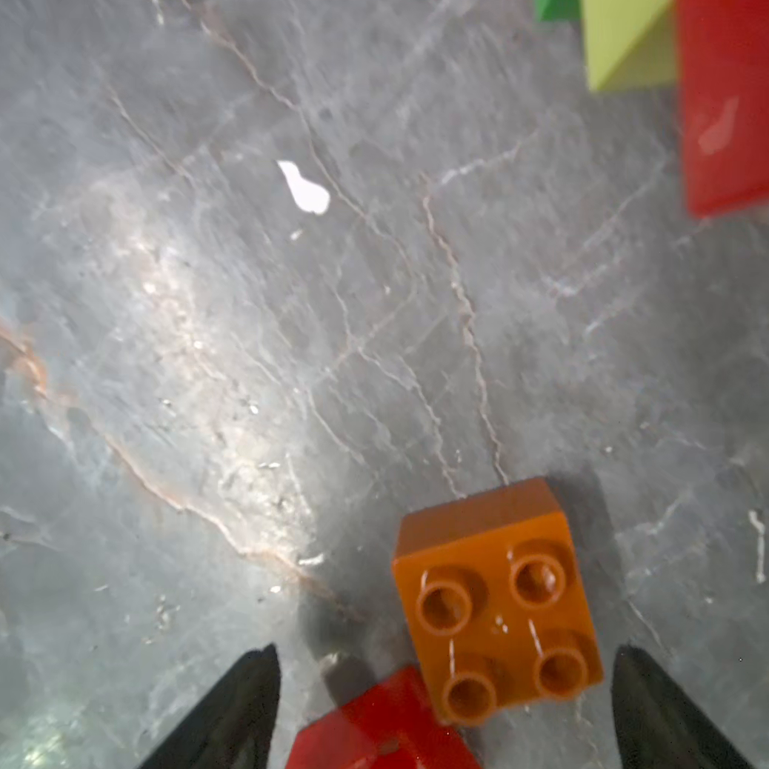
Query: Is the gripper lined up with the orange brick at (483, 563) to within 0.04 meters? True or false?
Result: true
